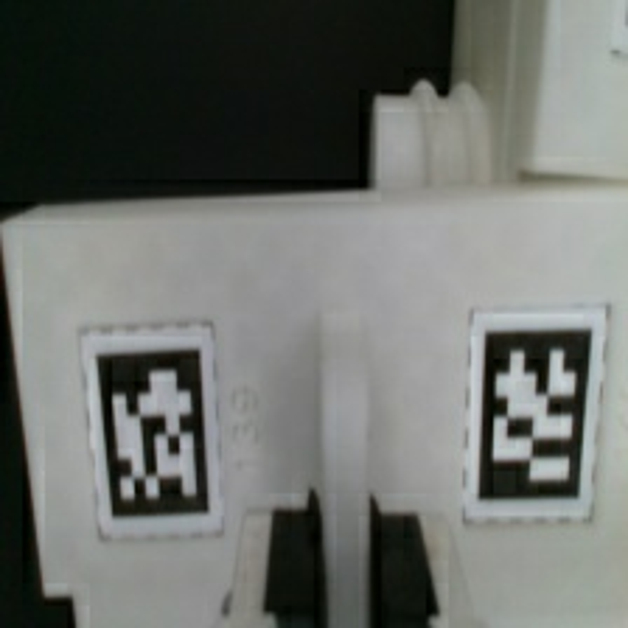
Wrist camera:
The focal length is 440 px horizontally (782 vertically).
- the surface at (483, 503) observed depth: 10.7 centimeters
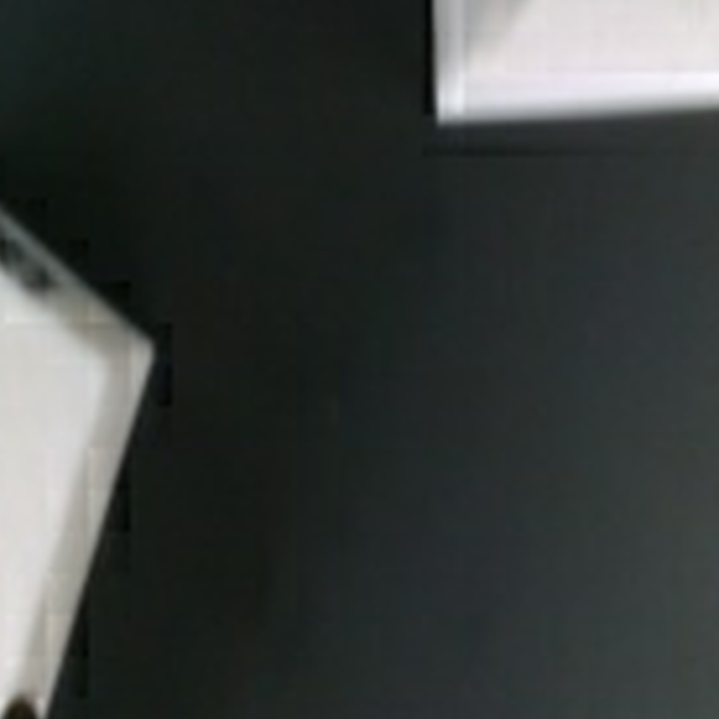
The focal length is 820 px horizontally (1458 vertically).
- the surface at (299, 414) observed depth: 18.6 centimeters
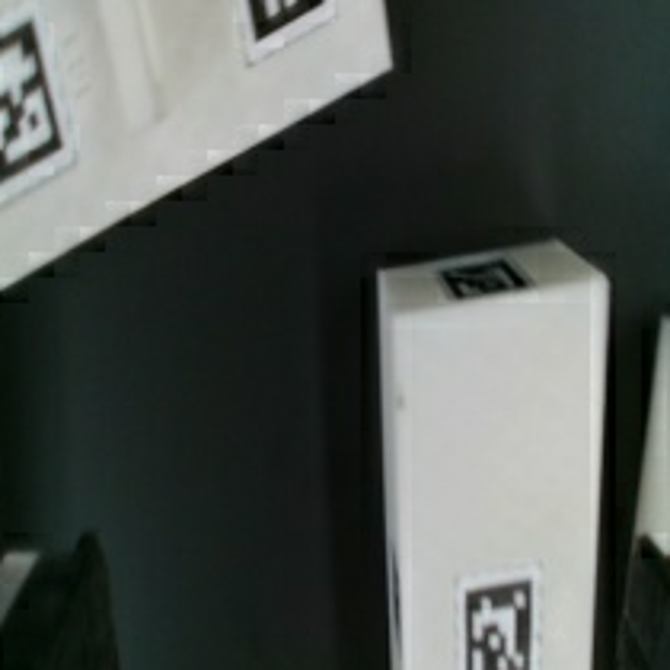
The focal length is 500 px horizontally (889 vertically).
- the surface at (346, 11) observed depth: 13.6 centimeters
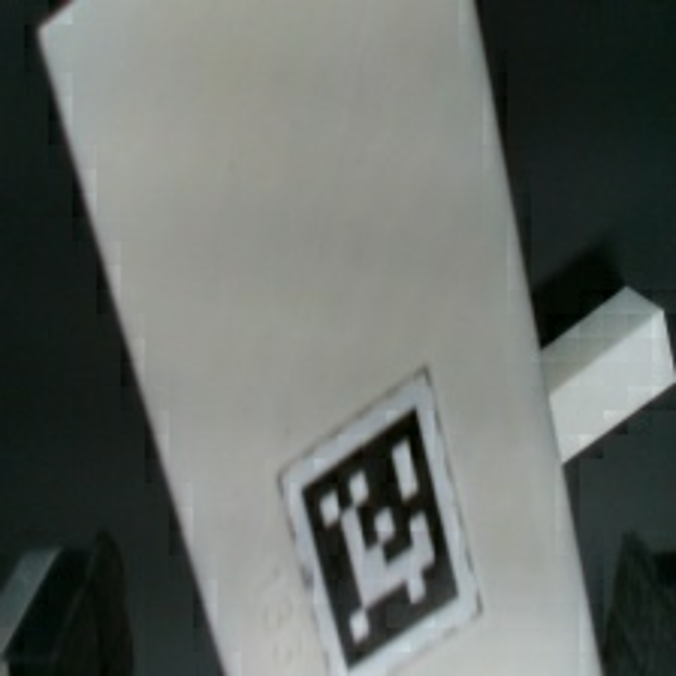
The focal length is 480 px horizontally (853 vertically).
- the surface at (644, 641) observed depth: 7.2 centimeters
